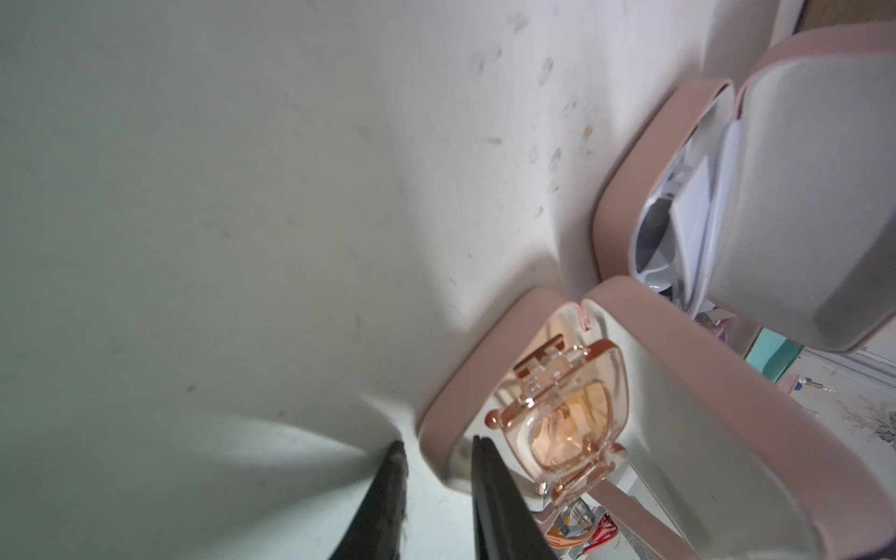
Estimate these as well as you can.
[request] Based on this wrist cam shot, is the case near [801, 488] left of where the TCP is now? Return a boolean.
[reply] false
[request] Estimate how far from the lens the case near [801, 488] is. Answer in cm. Reply in plain English.
[reply] The photo places the case near [801, 488] at a depth of 6.4 cm.
